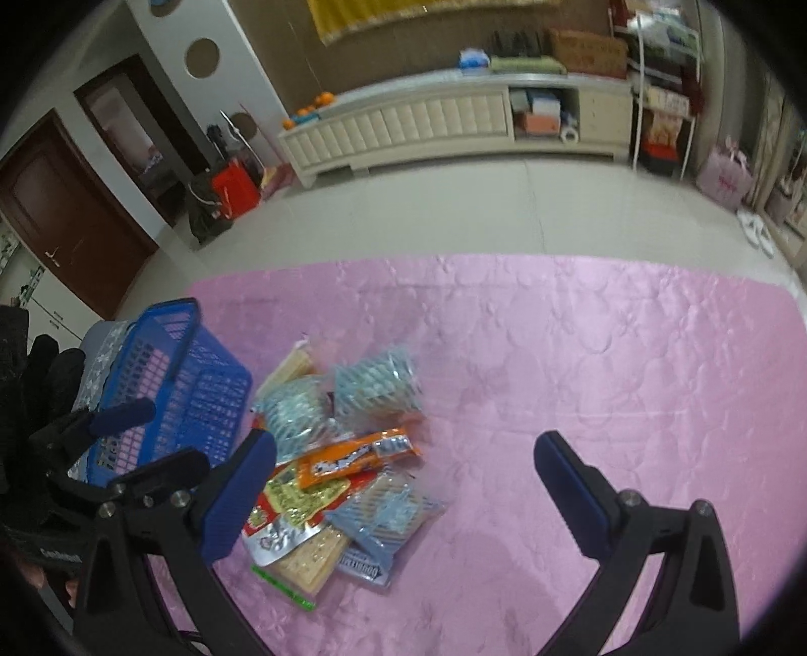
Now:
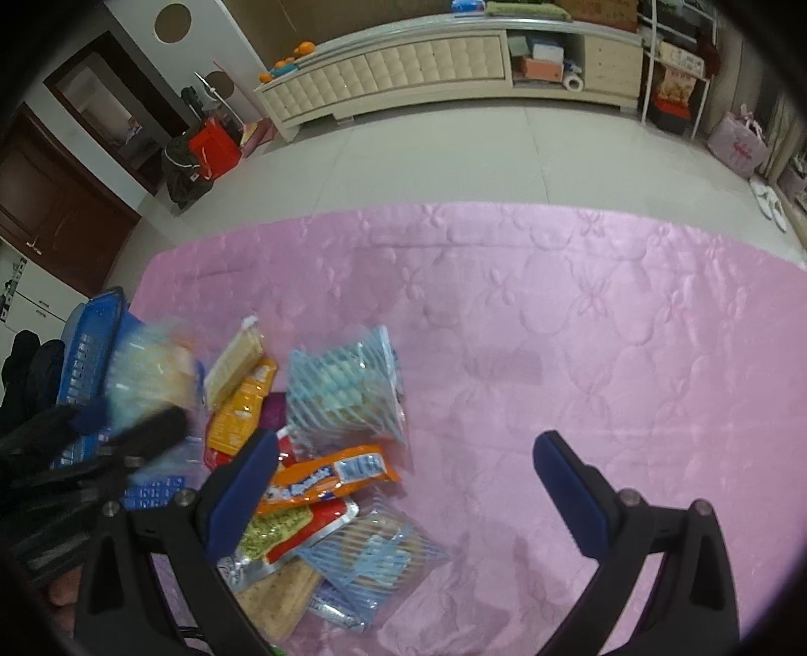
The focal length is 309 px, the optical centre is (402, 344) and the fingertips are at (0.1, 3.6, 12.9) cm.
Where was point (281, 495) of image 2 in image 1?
[329, 468]
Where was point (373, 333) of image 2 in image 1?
[399, 349]
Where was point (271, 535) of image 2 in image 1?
[314, 503]
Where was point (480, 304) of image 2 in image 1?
[479, 328]
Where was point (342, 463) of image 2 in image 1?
[377, 443]
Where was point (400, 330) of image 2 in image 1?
[420, 347]
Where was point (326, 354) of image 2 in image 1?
[364, 362]
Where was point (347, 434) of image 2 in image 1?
[379, 421]
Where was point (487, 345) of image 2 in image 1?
[485, 357]
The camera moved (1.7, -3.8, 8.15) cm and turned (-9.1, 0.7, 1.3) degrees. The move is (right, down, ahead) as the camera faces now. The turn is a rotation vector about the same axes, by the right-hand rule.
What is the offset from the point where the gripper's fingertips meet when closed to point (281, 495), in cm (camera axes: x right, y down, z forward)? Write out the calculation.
In image 1: (329, 468)
Lens distortion: too large to triangulate
Depth by eye ≈ 18.4 cm
Right of the camera ≈ -8.4 cm
Down from the camera ≈ 10.5 cm
From the fingertips = (right, down, depth) - fingertips = (-8.4, 10.5, 18.4) - (0.1, 3.6, 12.9) = (-8.5, 6.9, 5.5) cm
Between the fingers? no
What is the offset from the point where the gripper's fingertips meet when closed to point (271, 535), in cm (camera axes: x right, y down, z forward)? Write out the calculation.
In image 1: (314, 503)
Lens distortion: too large to triangulate
Depth by eye ≈ 18.3 cm
Right of the camera ≈ -9.8 cm
Down from the camera ≈ 14.3 cm
From the fingertips = (right, down, depth) - fingertips = (-9.8, 14.3, 18.3) - (0.1, 3.6, 12.9) = (-9.9, 10.7, 5.4) cm
Between the fingers? no
